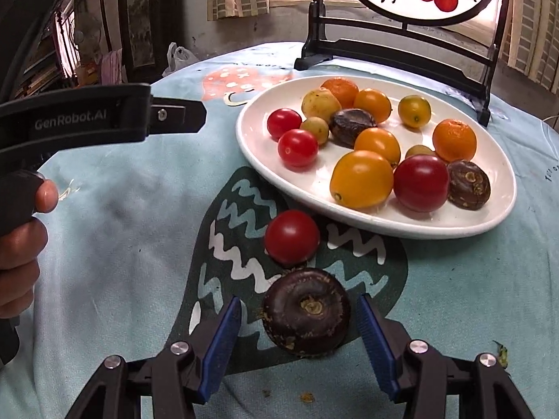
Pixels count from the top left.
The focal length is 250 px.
The red cherry tomato @ x=291, y=239 width? Roughly is fine.
Answer: 30 millimeters
what is distance between the white plate @ x=450, y=217 and the firm dark fruit @ x=307, y=308
Roughly is fine.
Answer: 124 millimeters
